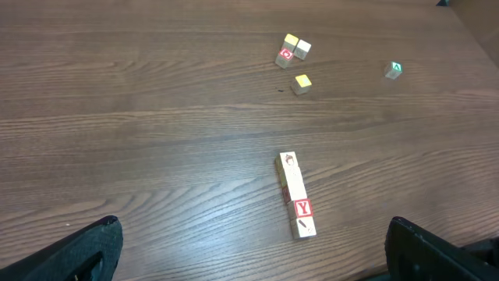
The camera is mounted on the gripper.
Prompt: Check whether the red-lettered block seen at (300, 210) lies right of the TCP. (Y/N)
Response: Y

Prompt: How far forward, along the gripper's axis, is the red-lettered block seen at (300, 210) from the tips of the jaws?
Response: 26.4 centimetres

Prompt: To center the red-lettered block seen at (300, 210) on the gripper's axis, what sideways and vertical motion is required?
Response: right: 8.4 centimetres / down: 22.3 centimetres

